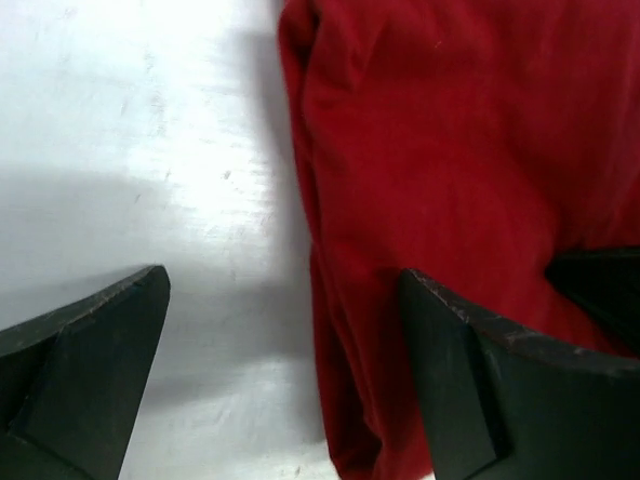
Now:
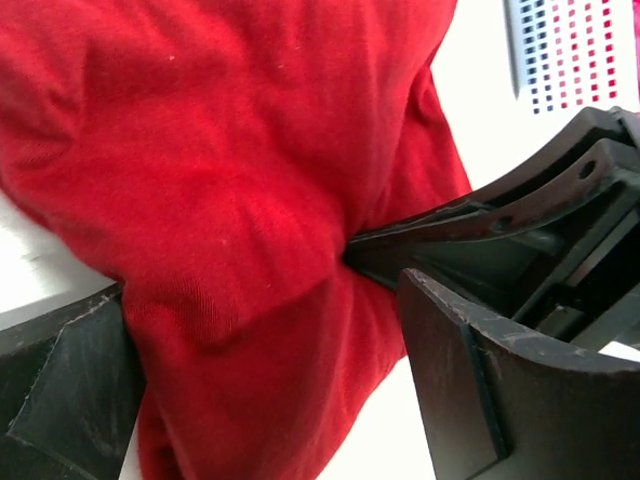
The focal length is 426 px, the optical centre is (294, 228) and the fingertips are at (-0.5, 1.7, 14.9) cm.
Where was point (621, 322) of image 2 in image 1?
out of view
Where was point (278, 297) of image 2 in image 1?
[460, 274]
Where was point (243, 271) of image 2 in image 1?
[433, 241]
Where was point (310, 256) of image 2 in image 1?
[508, 250]
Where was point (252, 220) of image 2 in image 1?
[458, 200]
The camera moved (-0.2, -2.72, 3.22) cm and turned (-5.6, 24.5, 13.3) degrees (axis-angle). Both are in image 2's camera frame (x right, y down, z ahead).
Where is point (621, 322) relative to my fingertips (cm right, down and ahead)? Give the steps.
In image 1: out of view, so can't triangulate
Estimated depth ≈ 15.0 cm
Right of the camera ≈ 11.7 cm
Down from the camera ≈ 3.4 cm
Offset = (right, down, depth) - fingertips = (11.7, 3.4, 15.0) - (-0.5, 1.7, 14.9) = (12.2, 1.7, 0.1) cm
Is that point where the fingertips would close? no
